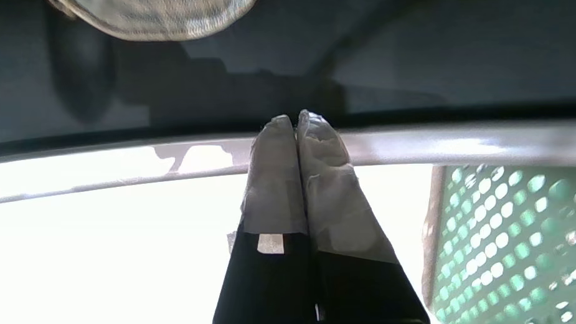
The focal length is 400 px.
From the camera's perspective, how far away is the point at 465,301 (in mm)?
583

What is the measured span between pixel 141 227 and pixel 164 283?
8.8cm

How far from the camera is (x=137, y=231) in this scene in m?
0.534

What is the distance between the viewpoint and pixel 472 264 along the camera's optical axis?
1.853ft

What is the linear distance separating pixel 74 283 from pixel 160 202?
0.519 ft

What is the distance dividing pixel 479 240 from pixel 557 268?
0.122 meters

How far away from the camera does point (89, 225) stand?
516 millimetres

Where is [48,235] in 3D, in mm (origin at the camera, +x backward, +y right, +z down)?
(-505, -314, 96)

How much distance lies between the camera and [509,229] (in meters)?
0.495

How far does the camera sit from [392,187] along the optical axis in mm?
623

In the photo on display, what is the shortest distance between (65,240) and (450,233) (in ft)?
1.789

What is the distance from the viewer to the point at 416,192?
63.5 centimetres

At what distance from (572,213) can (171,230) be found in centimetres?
46.3

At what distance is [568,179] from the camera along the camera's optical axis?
41.5cm

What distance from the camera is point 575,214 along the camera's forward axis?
40.7 centimetres

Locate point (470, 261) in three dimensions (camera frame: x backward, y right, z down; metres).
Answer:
(-0.571, 0.250, 0.136)

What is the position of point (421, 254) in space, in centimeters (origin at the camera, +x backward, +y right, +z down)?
(-65.6, 21.2, 14.7)
